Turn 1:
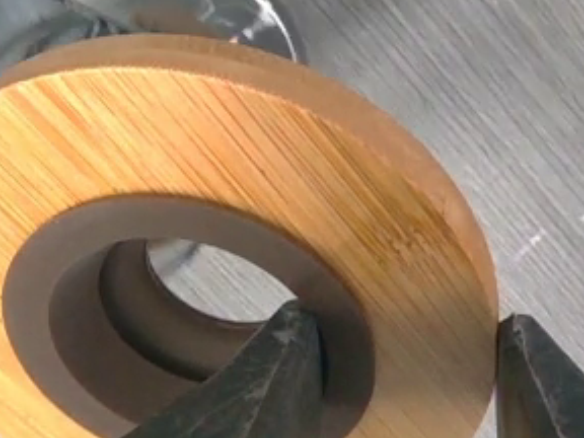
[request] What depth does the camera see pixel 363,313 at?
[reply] about 13.7 cm
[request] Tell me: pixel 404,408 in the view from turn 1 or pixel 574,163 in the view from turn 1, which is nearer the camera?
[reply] pixel 404,408 in the view from turn 1
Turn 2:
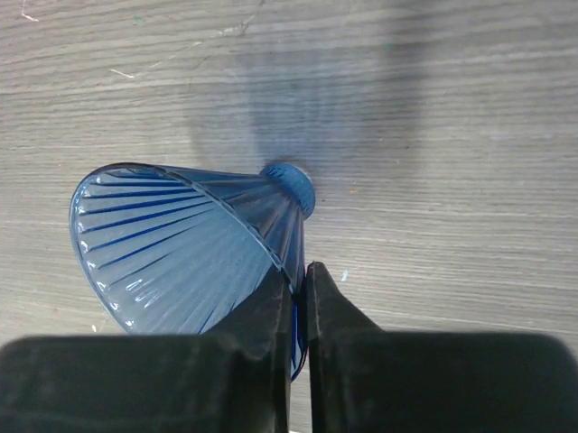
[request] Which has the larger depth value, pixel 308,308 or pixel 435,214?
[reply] pixel 435,214
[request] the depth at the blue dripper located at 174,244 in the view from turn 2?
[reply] about 15.9 cm
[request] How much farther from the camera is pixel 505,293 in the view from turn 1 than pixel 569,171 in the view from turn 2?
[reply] 20.2 cm
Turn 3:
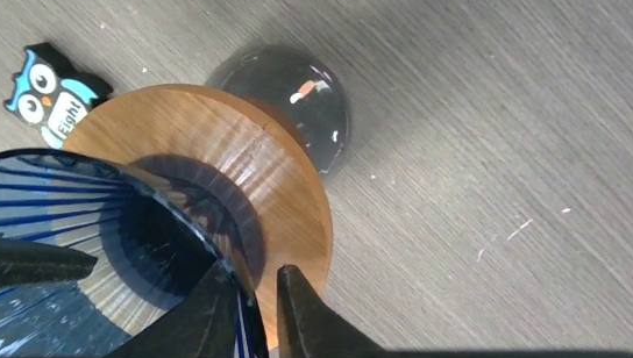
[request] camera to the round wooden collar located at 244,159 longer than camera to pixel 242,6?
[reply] no
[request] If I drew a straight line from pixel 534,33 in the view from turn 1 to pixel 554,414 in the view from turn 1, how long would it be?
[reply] about 25.4 cm
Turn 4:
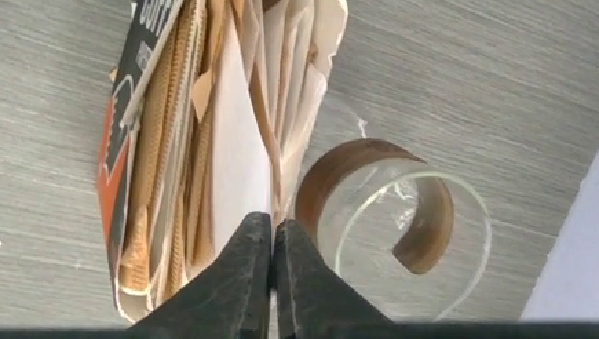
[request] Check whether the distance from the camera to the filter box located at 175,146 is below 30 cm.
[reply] yes
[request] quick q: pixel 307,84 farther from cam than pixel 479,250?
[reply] no
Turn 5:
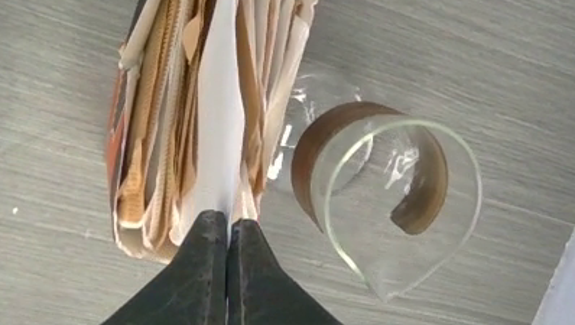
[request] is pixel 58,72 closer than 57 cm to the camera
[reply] yes
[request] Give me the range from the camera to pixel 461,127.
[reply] about 42.3 cm
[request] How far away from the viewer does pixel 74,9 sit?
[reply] about 33.9 cm
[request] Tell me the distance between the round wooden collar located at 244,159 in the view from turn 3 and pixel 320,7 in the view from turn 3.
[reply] about 14.7 cm
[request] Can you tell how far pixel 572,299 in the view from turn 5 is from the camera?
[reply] about 47.9 cm
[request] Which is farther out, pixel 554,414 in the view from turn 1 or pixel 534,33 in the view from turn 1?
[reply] pixel 534,33 in the view from turn 1
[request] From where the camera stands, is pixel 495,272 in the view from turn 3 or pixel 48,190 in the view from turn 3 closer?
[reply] pixel 48,190 in the view from turn 3
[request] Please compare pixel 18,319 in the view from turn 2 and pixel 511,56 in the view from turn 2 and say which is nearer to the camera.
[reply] pixel 511,56 in the view from turn 2
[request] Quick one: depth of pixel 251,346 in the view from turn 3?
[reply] about 12.1 cm
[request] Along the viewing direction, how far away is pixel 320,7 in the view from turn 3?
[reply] about 26.6 cm
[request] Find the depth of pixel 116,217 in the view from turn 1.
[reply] about 13.6 cm
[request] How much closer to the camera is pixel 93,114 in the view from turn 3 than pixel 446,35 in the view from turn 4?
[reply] 22.5 cm
